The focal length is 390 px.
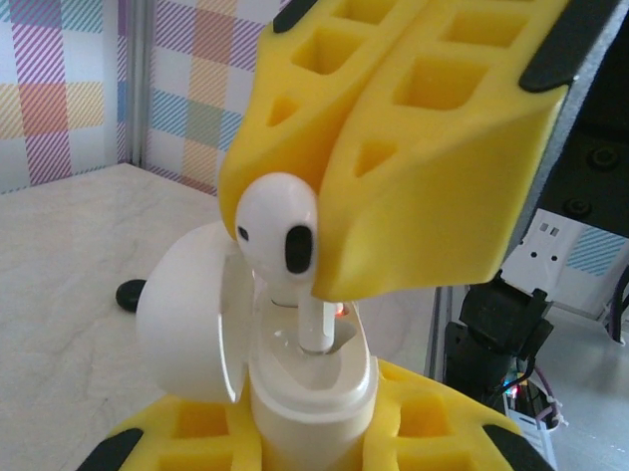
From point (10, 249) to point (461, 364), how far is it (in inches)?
23.62

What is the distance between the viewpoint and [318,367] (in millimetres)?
62

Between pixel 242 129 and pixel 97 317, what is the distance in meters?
0.47

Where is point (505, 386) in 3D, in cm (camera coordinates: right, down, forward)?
(23.3, 18.4, 47.6)

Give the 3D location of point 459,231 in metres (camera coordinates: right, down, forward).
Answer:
(0.020, -0.001, 0.055)

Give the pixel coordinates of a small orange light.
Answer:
(339, 310)

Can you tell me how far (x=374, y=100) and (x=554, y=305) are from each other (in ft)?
2.69

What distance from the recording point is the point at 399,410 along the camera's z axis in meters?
0.07

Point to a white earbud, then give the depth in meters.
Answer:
(278, 230), 0.048 meters

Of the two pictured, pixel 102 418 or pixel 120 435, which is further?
pixel 102 418

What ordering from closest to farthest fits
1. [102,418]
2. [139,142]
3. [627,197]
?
[627,197] → [102,418] → [139,142]

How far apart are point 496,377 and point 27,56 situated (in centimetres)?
83.6

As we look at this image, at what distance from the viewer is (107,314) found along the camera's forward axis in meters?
0.45

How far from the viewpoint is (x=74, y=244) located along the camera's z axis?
55.1 centimetres

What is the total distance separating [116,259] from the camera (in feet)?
1.79

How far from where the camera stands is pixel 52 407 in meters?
0.33

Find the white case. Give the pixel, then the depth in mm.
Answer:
(313, 399), 57 mm

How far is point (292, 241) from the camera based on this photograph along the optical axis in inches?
1.91

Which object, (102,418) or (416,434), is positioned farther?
(102,418)

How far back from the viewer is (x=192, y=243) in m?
0.06
